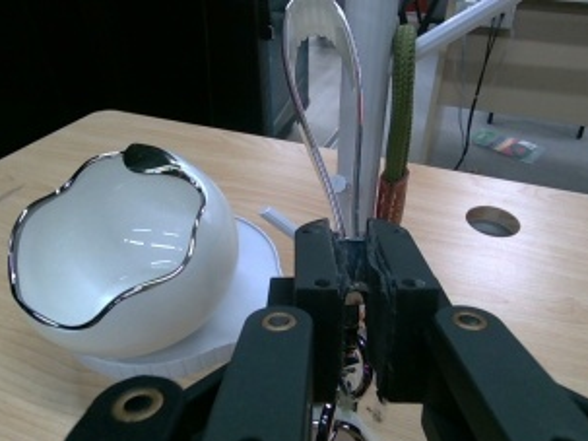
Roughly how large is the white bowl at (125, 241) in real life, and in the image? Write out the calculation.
True size ≈ 12.0 cm
Edges: (35, 326), (216, 188)
Size in pixels = √((216 − 35)² + (326 − 188)²) = 228 px
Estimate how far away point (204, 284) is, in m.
0.236
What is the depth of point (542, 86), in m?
1.271
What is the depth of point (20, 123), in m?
1.088
